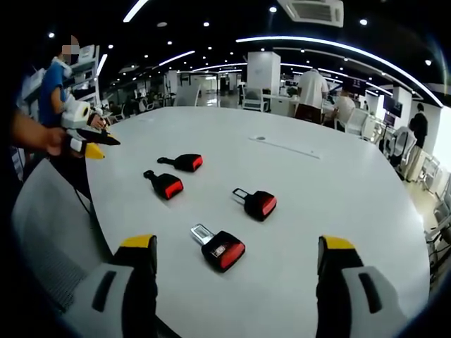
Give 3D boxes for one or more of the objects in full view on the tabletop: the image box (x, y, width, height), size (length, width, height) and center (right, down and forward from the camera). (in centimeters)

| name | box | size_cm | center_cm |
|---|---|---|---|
| black seat belt buckle | [191, 224, 54, 49] | [9.3, 4.9, 3.1] | [-2.1, 11.0, 20.0] |
| black seat belt buckle | [233, 188, 44, 33] | [7.9, 4.9, 2.9] | [5.4, 6.2, 27.3] |

